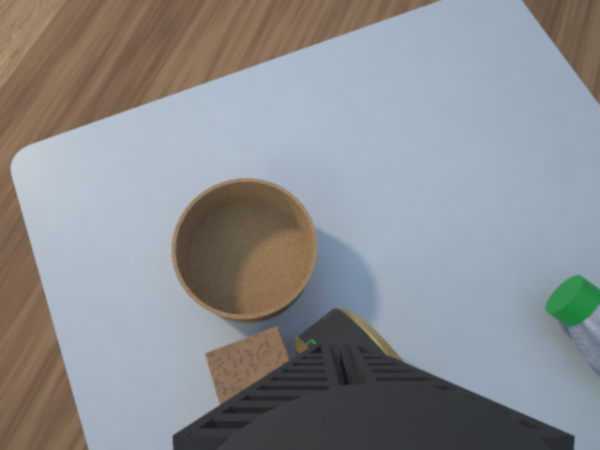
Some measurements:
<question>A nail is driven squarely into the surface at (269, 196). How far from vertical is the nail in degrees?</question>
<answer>88</answer>
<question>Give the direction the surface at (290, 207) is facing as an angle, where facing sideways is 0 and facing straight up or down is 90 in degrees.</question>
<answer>2</answer>
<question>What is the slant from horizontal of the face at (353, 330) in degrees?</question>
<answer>41</answer>
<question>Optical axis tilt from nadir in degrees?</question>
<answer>18</answer>
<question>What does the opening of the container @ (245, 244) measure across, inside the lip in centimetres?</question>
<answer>8.1</answer>
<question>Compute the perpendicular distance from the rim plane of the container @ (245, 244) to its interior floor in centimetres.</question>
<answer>3.3</answer>
